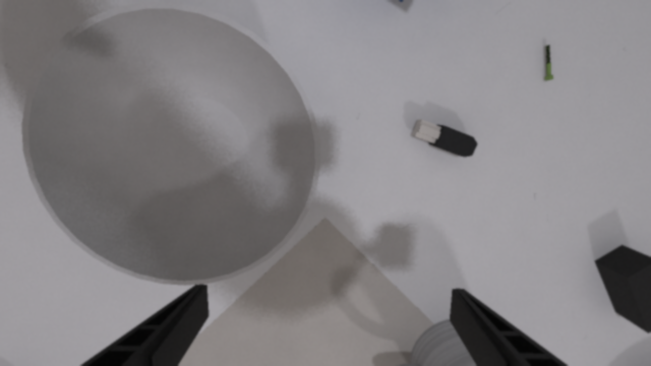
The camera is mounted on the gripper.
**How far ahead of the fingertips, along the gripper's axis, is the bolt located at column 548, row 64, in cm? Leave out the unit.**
12.4

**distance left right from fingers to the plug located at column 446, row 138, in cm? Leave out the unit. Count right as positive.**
+7.8

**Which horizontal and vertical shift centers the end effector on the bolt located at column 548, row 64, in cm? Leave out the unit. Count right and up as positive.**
[+15.1, +10.7]

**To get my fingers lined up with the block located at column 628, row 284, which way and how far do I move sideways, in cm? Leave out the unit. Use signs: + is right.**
+22.8

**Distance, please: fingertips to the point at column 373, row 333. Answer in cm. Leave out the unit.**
16.5

